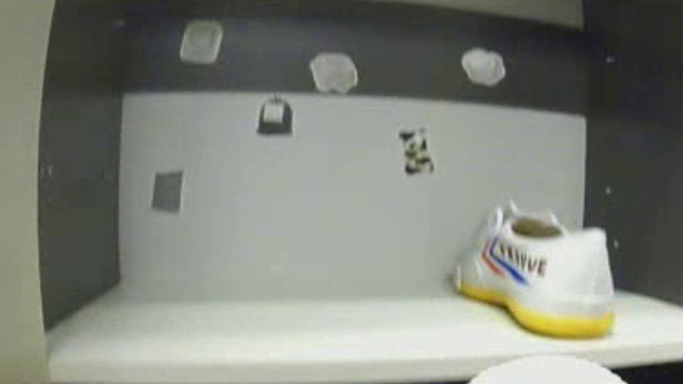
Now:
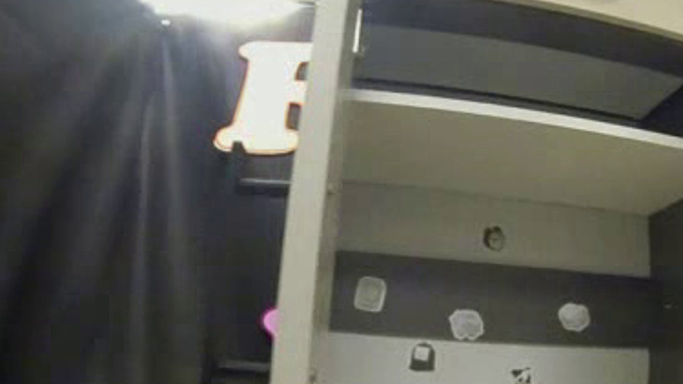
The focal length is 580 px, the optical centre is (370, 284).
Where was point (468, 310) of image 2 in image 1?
[336, 54]
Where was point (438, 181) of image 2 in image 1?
out of view
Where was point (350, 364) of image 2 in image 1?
[176, 133]
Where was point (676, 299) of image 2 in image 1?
[621, 53]
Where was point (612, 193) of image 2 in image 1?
out of view
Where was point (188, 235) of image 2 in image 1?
hidden
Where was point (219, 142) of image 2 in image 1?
out of view
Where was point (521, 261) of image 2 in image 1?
out of view
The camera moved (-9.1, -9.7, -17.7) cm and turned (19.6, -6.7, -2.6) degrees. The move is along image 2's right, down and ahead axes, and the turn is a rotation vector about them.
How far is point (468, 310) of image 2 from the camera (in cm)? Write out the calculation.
Same point in image 1: (336, 54)
Lens distortion: too large to triangulate
Estimated depth: about 76.5 cm
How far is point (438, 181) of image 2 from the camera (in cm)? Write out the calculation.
Same point in image 1: out of view, so can't triangulate
Estimated depth: about 75.4 cm
